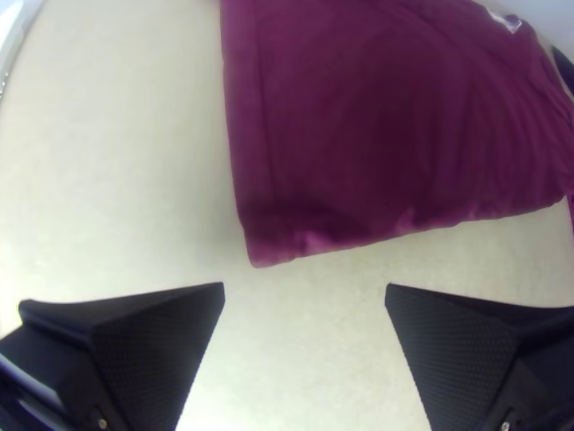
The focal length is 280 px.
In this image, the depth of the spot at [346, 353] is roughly 143 millimeters.
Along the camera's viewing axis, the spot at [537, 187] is 203 millimeters out.
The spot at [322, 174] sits 160 millimeters from the camera.
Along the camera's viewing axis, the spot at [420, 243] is 165 millimeters out.
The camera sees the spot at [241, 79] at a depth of 163 millimeters.
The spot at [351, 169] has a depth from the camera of 164 millimeters.
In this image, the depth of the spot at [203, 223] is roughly 143 millimeters.
